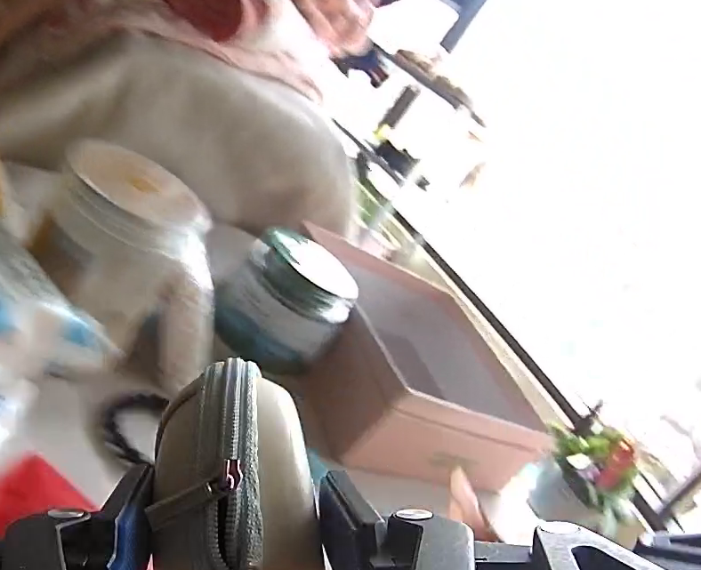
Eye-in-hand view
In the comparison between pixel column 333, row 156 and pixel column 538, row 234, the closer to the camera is pixel column 333, row 156.
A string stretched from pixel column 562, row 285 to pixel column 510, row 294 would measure 0.23 m.
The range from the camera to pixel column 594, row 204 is 2.45 m.
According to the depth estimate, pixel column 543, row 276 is 2.55 m from the camera.
